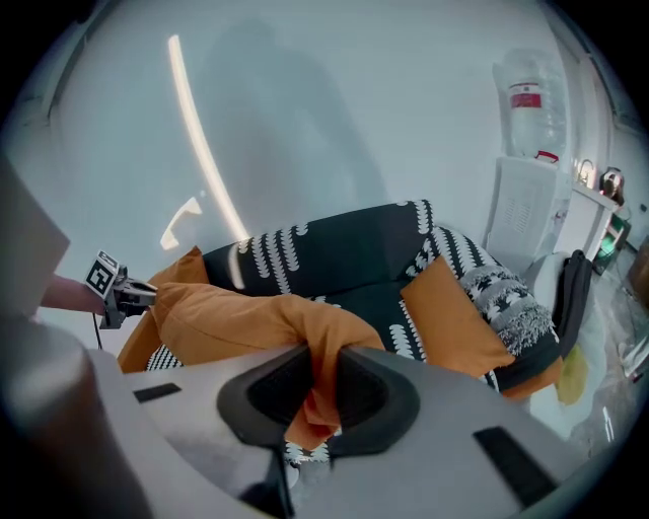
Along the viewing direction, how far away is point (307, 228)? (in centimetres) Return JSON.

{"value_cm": 58.5}

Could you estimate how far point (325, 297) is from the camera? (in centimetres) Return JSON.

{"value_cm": 64.4}

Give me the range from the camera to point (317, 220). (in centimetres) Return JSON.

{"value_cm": 59.3}

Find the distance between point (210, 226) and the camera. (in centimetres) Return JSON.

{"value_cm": 59.5}

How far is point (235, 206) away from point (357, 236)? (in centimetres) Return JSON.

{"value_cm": 50.6}

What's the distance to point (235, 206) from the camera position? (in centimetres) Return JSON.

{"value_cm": 55.4}

